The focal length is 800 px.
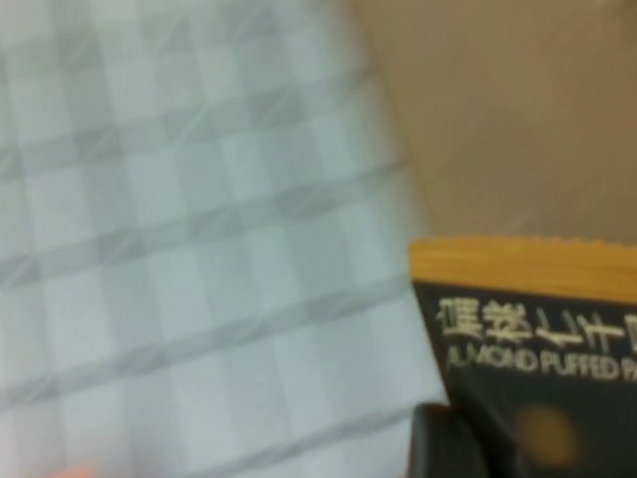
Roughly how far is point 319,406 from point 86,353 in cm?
8.9

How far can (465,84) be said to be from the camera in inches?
11.45

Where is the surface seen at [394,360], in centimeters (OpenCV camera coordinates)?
(3.0, 4.8, 31.5)

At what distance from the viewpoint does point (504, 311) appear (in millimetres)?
124

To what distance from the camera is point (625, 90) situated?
0.733ft

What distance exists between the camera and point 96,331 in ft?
0.96

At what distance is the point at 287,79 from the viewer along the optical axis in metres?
0.35

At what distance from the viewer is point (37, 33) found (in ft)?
1.11

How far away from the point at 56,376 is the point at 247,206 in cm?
10.1

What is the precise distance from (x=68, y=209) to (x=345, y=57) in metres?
0.14

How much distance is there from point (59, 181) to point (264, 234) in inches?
3.36

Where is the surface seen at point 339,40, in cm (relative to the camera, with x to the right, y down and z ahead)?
(0.9, -9.1, 36.8)

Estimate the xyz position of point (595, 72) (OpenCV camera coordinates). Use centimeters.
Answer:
(7.7, -4.7, 23.2)

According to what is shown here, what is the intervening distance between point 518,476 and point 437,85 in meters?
0.22

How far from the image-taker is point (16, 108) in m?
0.32

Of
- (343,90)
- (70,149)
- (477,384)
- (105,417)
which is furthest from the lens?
(343,90)

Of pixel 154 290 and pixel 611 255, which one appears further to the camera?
pixel 154 290

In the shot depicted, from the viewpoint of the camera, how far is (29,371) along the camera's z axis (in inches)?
11.15

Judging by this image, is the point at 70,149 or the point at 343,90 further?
the point at 343,90

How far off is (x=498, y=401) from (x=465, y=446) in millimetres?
16

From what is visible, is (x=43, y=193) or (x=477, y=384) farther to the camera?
(x=43, y=193)

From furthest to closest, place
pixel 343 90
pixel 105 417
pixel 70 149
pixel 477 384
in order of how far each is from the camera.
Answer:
pixel 343 90 → pixel 70 149 → pixel 105 417 → pixel 477 384

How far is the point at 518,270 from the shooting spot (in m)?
0.13
